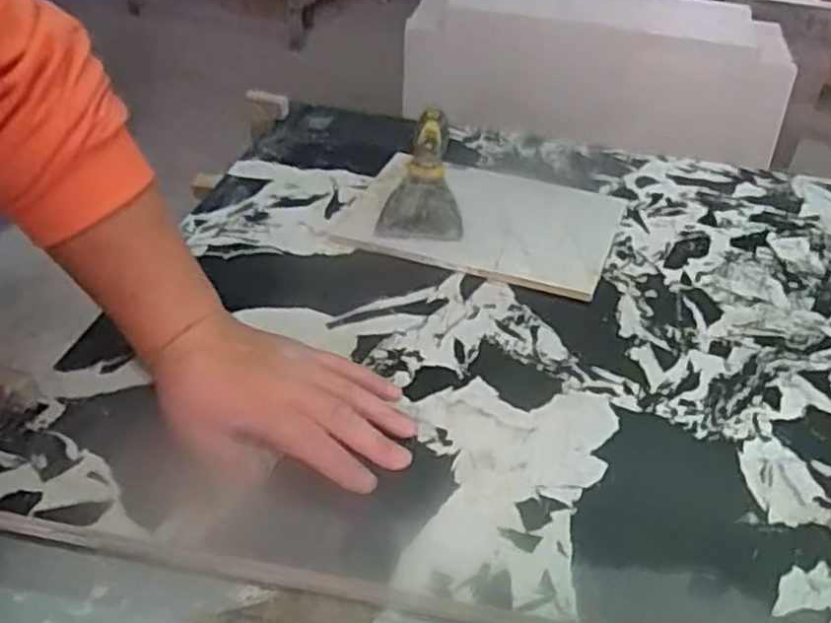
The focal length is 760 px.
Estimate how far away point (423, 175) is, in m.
0.679
